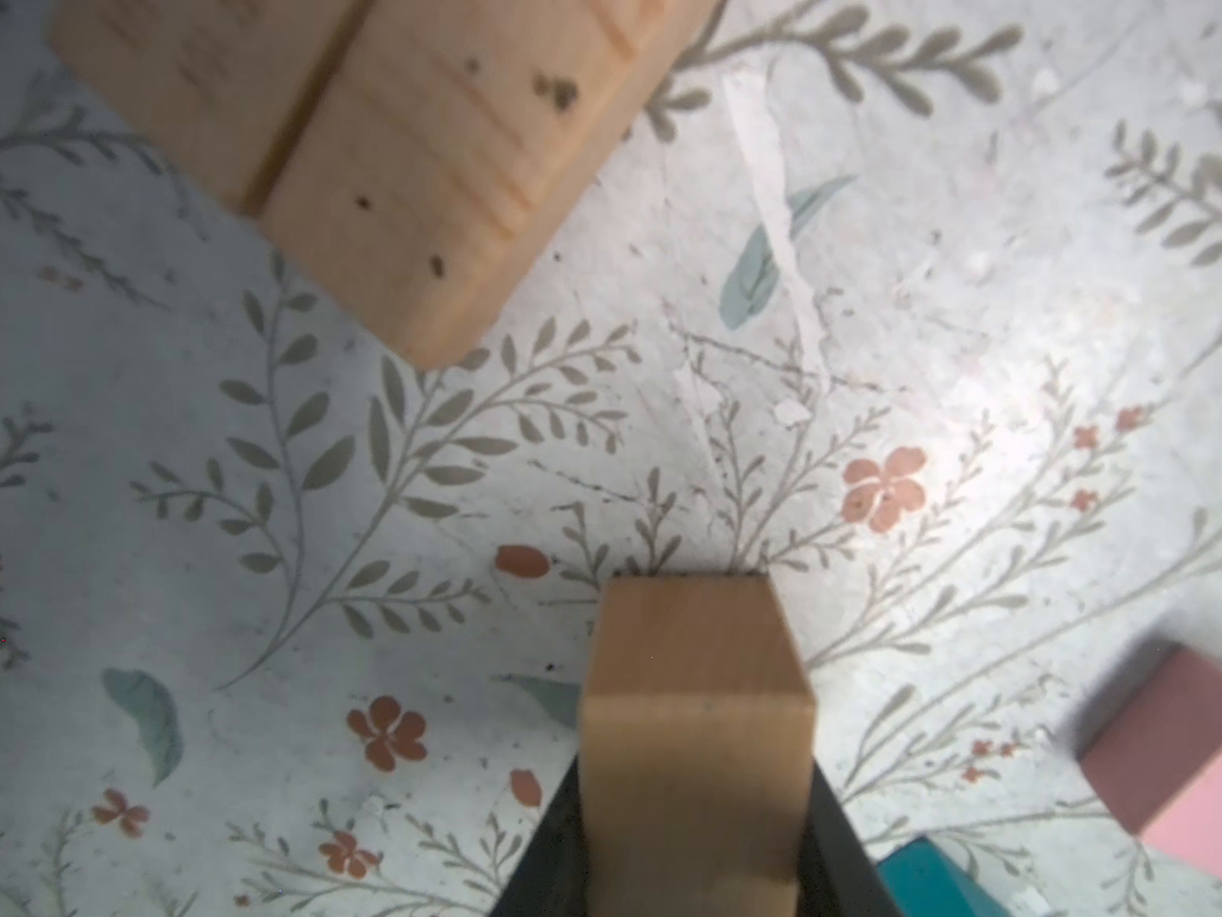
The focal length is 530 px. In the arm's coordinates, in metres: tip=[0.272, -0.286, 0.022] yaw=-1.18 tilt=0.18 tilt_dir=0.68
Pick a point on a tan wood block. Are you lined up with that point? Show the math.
Tan wood block: at (488, 95)
Spot straight below the gripper: (685, 773)
Offset right in the picture ≈ -0.021 m
Offset up in the picture ≈ 0.096 m
Picture right, in the arm's axes = (cos(yaw), sin(yaw)) = (cos(-1.18), sin(-1.18)) = (0.381, -0.925)
Picture up, in the arm's axes = (-sin(yaw), cos(yaw)) = (0.925, 0.381)
Move = offset right × picture right + offset up × picture up = -0.021 × (0.381, -0.925) + 0.096 × (0.925, 0.381) = (0.081, 0.056) m
Target = tip + move = (0.272, -0.286) + (0.081, 0.056) = (0.353, -0.230) m
Distance to move = √(0.081² + 0.056²) = 0.098 m
Lined up (within 0.02 m)? 0.098 ≥ 0.02, so no
